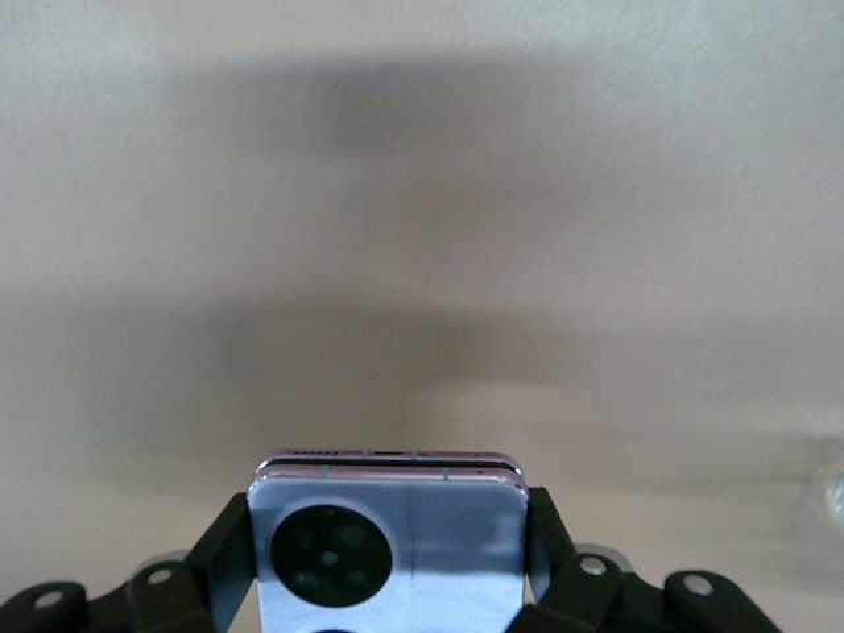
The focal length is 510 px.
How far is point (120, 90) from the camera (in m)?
0.206
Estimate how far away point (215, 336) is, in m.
0.253
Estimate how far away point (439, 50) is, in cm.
18.1
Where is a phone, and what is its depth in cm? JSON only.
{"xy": [397, 541], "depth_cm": 12.8}
